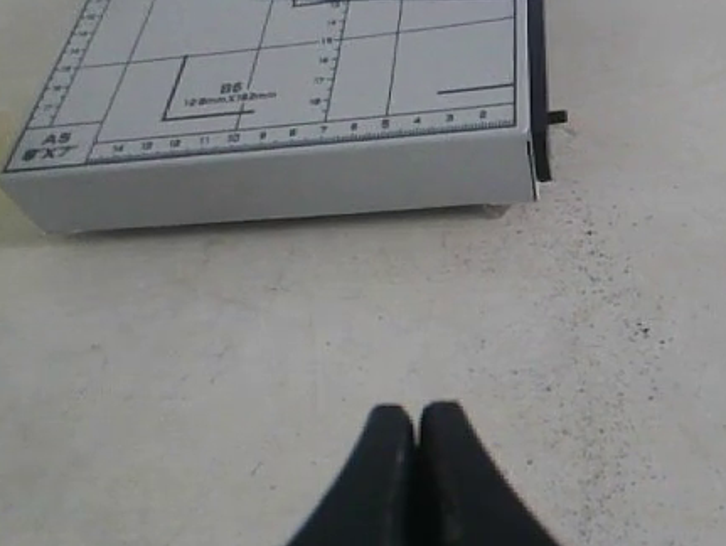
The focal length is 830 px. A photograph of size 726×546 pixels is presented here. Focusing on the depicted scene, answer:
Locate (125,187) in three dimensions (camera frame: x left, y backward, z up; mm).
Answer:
(78, -281, 28)

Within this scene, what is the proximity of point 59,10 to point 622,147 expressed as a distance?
0.288 m

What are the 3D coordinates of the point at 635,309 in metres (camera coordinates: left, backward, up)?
(-0.079, -0.236, -0.011)

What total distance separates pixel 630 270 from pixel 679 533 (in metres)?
0.078

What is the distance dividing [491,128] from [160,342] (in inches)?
4.99

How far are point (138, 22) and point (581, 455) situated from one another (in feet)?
0.745

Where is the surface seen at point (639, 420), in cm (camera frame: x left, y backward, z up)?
(-7.3, -21.7, -3.9)

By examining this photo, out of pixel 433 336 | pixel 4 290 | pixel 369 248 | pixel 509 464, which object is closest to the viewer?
pixel 509 464

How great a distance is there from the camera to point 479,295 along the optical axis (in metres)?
0.253

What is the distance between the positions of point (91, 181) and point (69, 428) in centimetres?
8.0

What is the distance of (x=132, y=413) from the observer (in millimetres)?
263

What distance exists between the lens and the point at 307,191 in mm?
271

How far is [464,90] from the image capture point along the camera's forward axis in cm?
25.4

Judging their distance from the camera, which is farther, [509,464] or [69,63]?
[69,63]

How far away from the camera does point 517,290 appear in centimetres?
25.1

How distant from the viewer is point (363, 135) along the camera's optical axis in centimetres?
25.4

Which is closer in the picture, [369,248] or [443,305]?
[443,305]

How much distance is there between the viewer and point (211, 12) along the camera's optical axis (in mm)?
313

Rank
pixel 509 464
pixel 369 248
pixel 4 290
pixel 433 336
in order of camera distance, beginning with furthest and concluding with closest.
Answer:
pixel 4 290, pixel 369 248, pixel 433 336, pixel 509 464

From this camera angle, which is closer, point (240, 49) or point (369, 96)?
point (369, 96)

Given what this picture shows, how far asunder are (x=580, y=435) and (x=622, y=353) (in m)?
0.027

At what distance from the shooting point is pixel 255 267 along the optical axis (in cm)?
28.5

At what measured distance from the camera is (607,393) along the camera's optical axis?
0.224 meters
